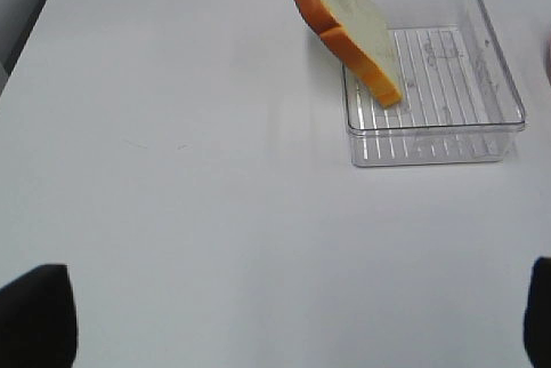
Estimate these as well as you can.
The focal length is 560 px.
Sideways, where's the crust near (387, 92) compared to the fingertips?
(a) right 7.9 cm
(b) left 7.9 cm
a

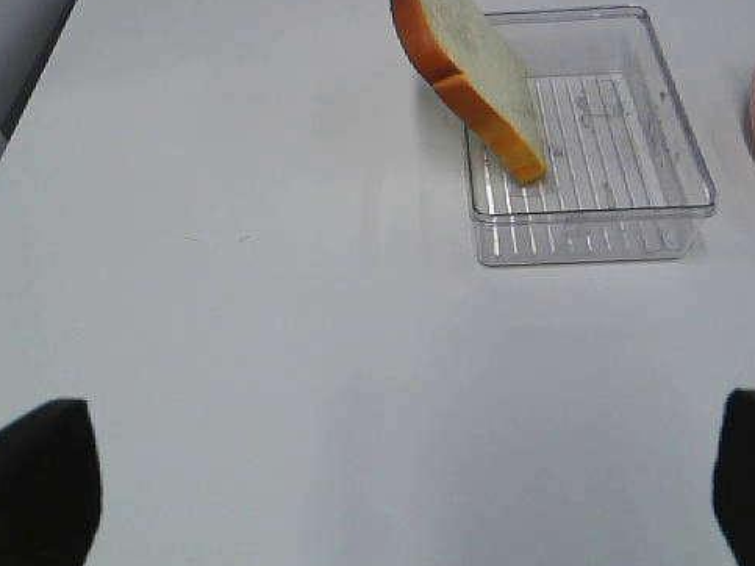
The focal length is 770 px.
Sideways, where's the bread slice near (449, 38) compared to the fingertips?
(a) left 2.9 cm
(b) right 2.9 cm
b

